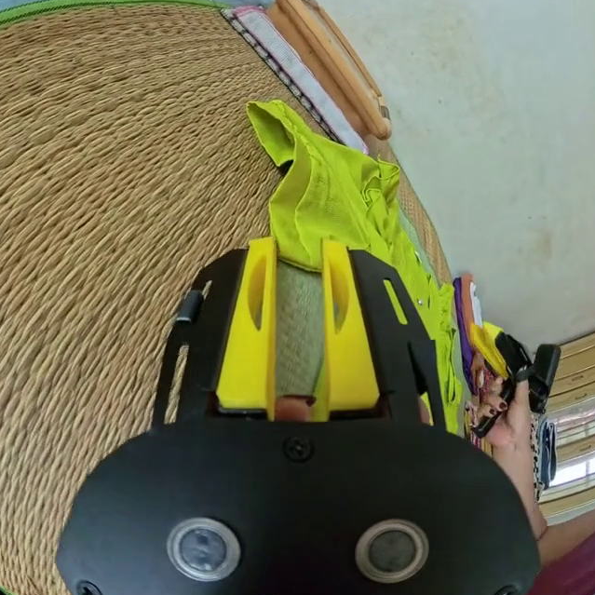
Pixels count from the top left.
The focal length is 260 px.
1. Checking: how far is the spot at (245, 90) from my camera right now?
approximately 29.1 centimetres
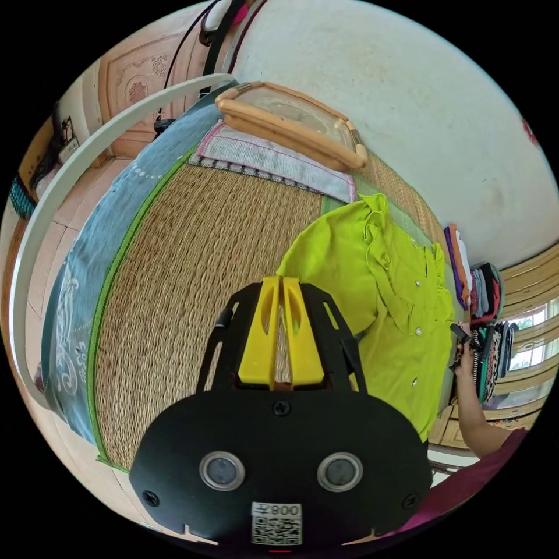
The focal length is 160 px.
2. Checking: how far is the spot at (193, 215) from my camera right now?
approximately 26.7 centimetres
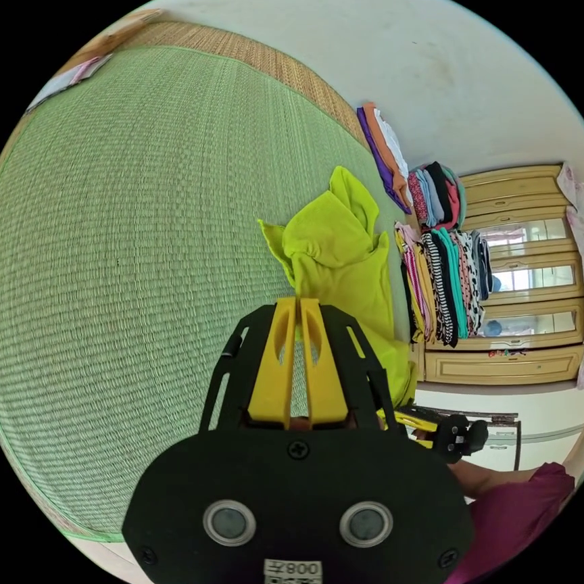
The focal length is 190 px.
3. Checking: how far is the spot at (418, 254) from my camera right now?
approximately 68.9 centimetres
